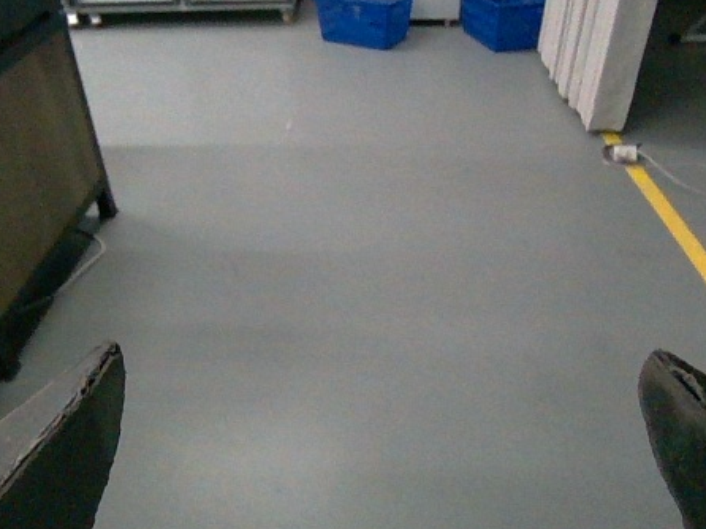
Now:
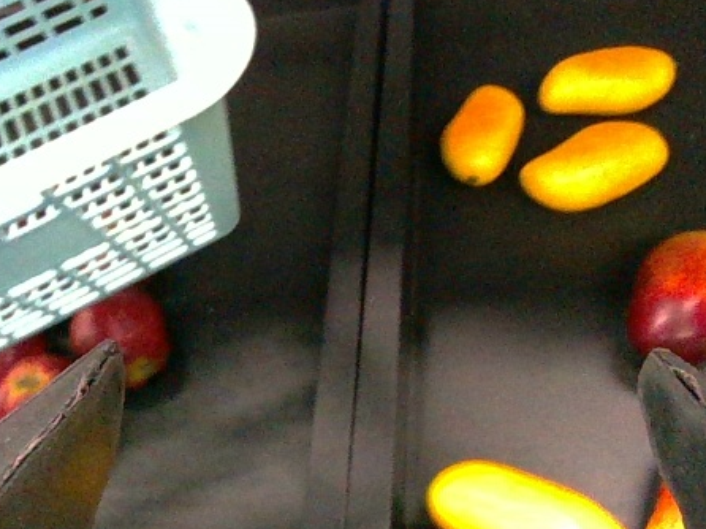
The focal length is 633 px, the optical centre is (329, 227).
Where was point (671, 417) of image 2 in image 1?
on the gripper
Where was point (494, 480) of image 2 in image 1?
out of view
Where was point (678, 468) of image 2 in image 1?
on the gripper
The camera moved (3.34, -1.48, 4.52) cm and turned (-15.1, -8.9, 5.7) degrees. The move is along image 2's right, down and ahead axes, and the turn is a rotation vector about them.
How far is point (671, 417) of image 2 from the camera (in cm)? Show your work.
Match in image 1: it moves with the camera, so can't triangulate
Depth ≈ 9.2 cm
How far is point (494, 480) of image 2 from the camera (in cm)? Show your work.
Match in image 1: out of view, so can't triangulate
Depth ≈ 37.4 cm
